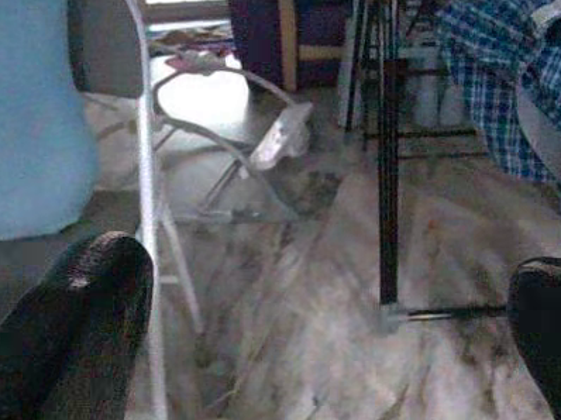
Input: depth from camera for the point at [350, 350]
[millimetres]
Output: 1116 mm
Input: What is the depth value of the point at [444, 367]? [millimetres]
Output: 1072 mm
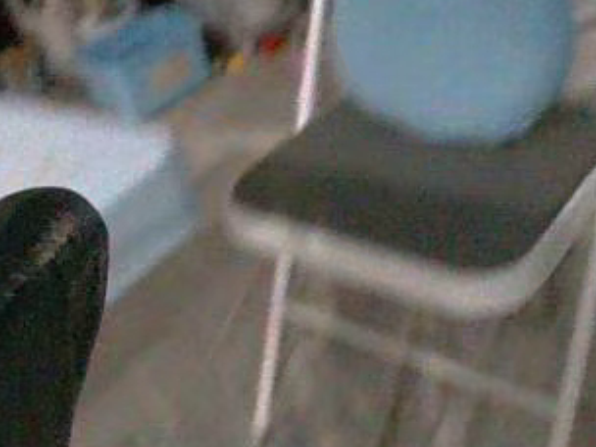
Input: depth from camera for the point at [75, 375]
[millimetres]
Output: 95 mm
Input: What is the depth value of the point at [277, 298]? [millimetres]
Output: 1071 mm
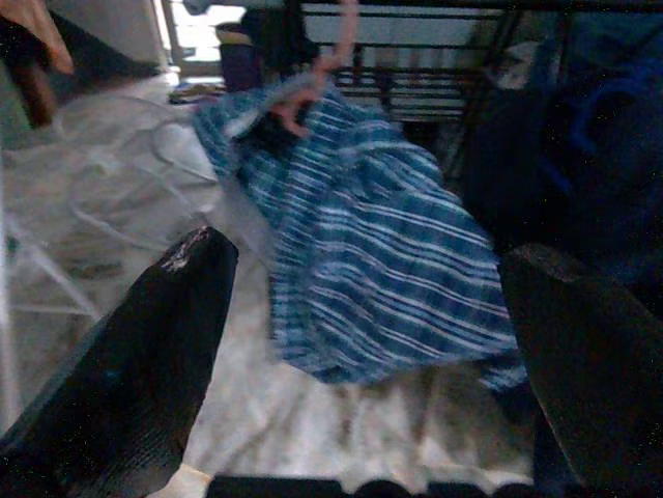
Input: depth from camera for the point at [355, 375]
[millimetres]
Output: 326 mm
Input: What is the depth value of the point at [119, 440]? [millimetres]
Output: 59 mm
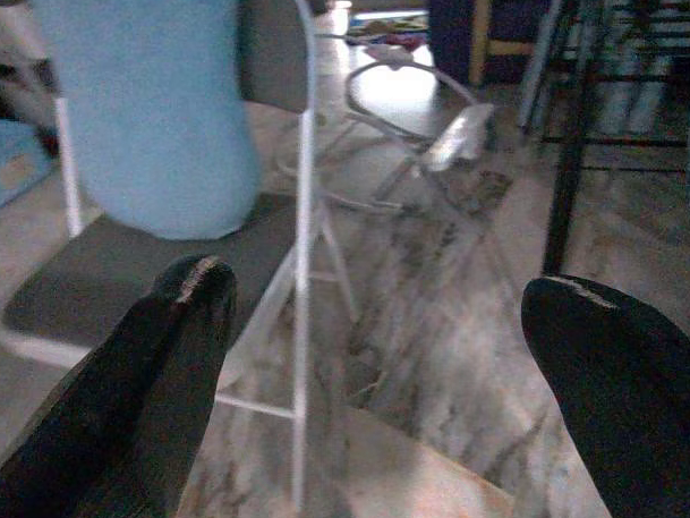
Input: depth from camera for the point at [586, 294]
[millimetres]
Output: 82 mm
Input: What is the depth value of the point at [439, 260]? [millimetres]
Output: 1134 mm
